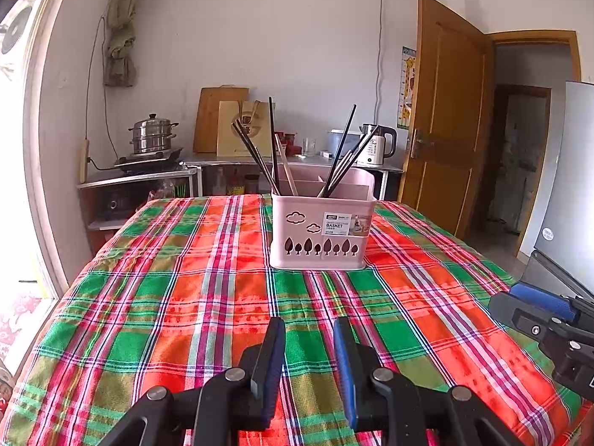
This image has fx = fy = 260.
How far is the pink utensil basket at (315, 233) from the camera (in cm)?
36.8
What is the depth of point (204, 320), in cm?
26.7
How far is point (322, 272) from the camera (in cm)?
38.2
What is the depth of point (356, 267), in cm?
39.9
